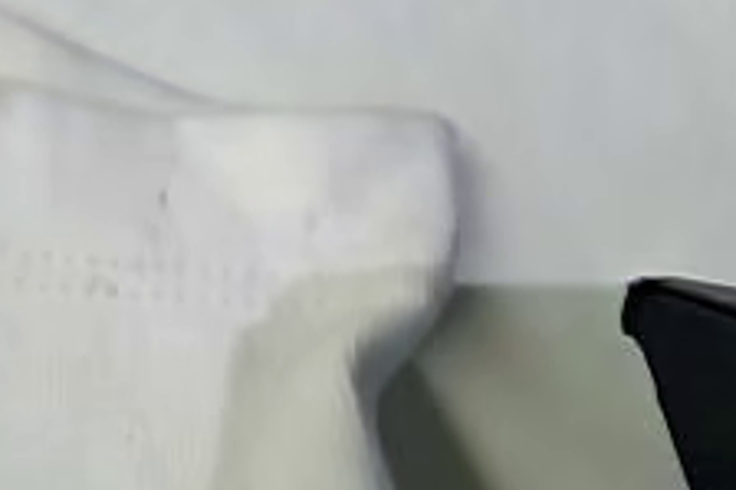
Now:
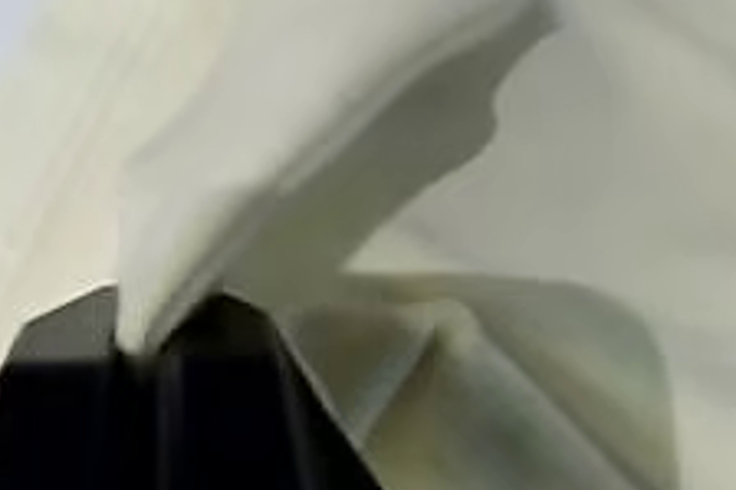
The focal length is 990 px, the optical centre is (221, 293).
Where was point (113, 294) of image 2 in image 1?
moved
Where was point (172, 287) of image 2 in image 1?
moved
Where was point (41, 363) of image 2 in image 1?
on the gripper
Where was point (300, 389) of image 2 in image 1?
on the gripper
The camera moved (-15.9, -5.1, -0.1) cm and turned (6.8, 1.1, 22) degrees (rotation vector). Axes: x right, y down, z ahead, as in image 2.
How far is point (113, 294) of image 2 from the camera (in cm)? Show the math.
In image 1: it moved, so can't triangulate
Estimated depth ≈ 8.5 cm
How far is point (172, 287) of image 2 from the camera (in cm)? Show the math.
In image 1: it moved, so can't triangulate
Estimated depth ≈ 8.5 cm
